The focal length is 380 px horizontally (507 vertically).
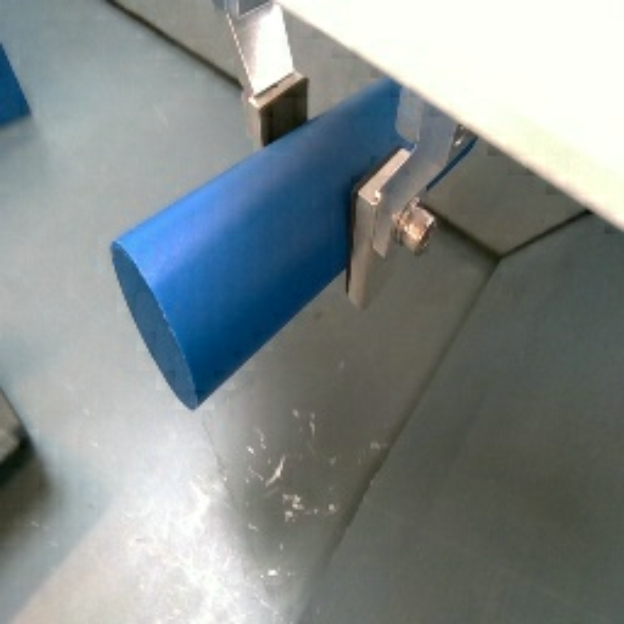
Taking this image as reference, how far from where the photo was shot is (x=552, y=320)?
0.18m

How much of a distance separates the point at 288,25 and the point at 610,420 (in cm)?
30.5

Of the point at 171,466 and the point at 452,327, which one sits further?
the point at 452,327

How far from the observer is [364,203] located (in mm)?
107

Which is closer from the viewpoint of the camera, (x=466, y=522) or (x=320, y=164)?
(x=320, y=164)

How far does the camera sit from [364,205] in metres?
0.11

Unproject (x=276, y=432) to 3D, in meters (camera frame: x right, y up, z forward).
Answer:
(-0.015, -0.047, 0.198)

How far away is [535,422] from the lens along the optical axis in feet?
0.49

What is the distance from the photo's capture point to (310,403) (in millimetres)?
206

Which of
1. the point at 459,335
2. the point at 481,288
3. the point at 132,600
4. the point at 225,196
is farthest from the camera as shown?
the point at 481,288

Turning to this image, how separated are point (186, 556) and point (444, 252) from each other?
0.21 m

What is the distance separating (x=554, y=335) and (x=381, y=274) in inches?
4.10

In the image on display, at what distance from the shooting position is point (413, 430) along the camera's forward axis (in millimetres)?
187

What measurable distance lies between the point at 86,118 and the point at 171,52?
106 mm

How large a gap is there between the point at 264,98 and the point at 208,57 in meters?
0.28

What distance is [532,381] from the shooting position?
16.5 cm

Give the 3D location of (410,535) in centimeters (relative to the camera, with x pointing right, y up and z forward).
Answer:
(4.1, -6.5, 14.7)

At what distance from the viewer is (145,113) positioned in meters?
0.33

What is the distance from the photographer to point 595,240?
0.675 feet

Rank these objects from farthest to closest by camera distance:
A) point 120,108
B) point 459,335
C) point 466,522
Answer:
1. point 120,108
2. point 459,335
3. point 466,522

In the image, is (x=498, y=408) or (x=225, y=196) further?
(x=498, y=408)

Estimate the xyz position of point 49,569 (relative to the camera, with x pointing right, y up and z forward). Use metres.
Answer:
(-0.111, -0.084, 0.164)

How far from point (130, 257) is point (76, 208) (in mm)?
224
